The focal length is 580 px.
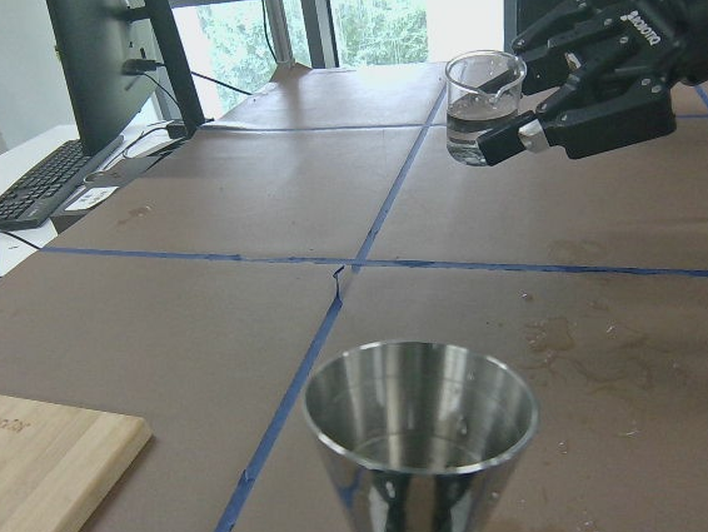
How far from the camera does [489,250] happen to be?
1.849ft

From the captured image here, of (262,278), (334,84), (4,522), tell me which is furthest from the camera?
(334,84)

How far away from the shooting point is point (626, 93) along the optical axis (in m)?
0.307

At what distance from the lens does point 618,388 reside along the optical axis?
390 mm

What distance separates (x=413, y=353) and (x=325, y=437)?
0.047 meters

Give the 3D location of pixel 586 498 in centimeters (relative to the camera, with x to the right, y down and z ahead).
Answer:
(13.2, 13.2, 32.4)

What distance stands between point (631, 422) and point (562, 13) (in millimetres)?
261

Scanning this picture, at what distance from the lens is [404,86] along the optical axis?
110.6 centimetres

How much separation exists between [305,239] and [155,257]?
16.8 cm

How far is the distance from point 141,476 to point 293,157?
0.566 meters

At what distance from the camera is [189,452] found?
39.6 cm

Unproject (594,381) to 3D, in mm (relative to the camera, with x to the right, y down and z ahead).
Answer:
(168, 80, 400)

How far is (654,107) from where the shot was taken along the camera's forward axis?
0.955ft

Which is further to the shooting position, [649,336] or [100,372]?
[100,372]

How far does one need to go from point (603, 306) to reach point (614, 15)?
22.8 cm

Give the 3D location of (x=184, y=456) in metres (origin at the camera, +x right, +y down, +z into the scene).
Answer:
(-0.115, 0.129, 0.393)

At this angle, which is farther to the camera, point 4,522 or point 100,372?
point 100,372

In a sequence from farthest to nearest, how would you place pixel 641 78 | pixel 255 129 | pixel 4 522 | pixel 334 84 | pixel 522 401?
1. pixel 334 84
2. pixel 255 129
3. pixel 4 522
4. pixel 641 78
5. pixel 522 401

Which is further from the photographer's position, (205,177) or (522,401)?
(205,177)

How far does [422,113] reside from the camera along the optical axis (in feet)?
3.128

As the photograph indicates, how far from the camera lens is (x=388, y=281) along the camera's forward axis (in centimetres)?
54.3

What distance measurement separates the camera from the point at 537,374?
0.412 meters

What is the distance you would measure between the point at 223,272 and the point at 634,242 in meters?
0.404
